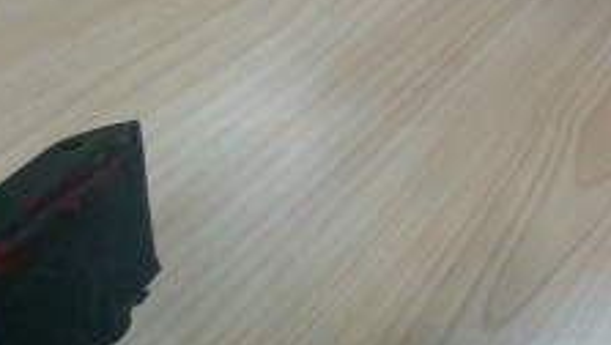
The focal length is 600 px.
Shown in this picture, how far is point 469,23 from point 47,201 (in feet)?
0.588

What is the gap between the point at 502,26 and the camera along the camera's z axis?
0.705ft

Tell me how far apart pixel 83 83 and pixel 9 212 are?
0.121m

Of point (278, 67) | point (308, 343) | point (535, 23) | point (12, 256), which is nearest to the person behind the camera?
point (12, 256)

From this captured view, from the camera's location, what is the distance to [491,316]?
0.152 metres

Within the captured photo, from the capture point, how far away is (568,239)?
167 millimetres

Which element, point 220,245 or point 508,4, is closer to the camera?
point 220,245

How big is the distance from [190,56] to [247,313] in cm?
8.6

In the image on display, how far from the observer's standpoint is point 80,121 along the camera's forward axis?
17.4 centimetres

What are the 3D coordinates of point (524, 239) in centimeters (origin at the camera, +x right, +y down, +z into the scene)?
(6.3, 1.9, 16.6)

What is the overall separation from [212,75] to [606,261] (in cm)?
13.0

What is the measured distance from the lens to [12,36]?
188 millimetres

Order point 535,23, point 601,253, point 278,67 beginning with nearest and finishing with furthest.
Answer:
point 601,253 < point 278,67 < point 535,23

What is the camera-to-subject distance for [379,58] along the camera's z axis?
199 millimetres

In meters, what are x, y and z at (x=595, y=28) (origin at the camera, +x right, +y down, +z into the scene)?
(0.114, -0.056, 0.220)

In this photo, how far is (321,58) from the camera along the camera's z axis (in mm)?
197

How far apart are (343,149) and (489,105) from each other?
0.054 m

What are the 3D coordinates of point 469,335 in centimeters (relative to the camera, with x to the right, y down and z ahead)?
(4.2, 4.1, 14.9)

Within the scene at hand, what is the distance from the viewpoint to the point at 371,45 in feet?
0.663

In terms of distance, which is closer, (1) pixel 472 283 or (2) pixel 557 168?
(1) pixel 472 283

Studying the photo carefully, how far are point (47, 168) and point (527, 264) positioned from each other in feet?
0.419

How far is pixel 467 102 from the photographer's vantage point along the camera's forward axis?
0.192m

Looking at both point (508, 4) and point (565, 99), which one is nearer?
point (565, 99)
